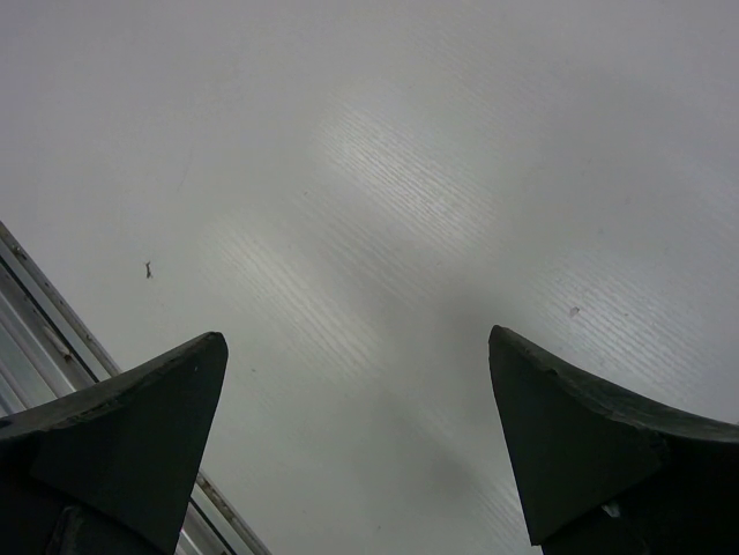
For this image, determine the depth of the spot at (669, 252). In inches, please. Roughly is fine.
9 inches

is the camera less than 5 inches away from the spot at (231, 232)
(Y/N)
N

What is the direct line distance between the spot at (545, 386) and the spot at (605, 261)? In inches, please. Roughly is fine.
7 inches

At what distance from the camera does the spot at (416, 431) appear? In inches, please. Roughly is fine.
10 inches

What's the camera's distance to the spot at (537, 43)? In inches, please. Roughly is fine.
10 inches

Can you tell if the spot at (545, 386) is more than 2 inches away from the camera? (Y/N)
Y

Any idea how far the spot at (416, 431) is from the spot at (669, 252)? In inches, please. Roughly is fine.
7 inches

